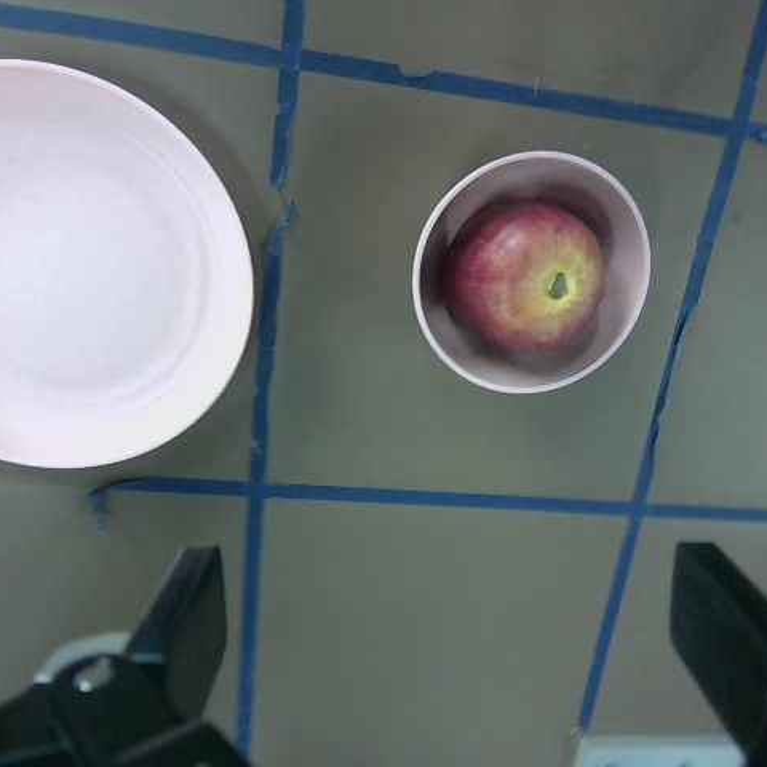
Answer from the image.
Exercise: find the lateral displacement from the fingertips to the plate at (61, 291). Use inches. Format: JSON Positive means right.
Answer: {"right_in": -7.4}
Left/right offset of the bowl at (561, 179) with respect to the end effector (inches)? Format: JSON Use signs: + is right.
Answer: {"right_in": 2.7}
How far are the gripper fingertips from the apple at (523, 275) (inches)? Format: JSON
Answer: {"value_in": 8.6}
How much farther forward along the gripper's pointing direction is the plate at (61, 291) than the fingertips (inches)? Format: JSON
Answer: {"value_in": 9.3}
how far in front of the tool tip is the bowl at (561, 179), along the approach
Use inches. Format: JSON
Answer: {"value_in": 9.4}
